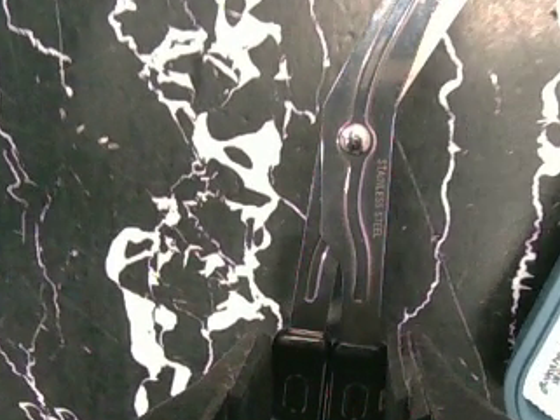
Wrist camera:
(1) How far away does point 286,11 sit from the point where this was shot? Answer in a sentence.
Solution: The z-distance from the camera to point 286,11 is 20.3cm.
(2) How far away does point 234,290 sit from the point where this was shot? Answer in a sentence.
Solution: The z-distance from the camera to point 234,290 is 22.2cm.
(3) How far away does point 117,304 sit from the point where this was shot? Answer in a sentence.
Solution: The z-distance from the camera to point 117,304 is 23.2cm.
(4) How far away does point 145,180 sit from the point where this was shot? Answer in a sentence.
Solution: The z-distance from the camera to point 145,180 is 22.2cm.
(5) How far away does point 452,257 sit from the point where this was shot? Answer in a sentence.
Solution: The z-distance from the camera to point 452,257 is 20.4cm.
(6) How far away does point 519,91 sit from the point where this was shot? Answer in a sentence.
Solution: The z-distance from the camera to point 519,91 is 19.2cm.
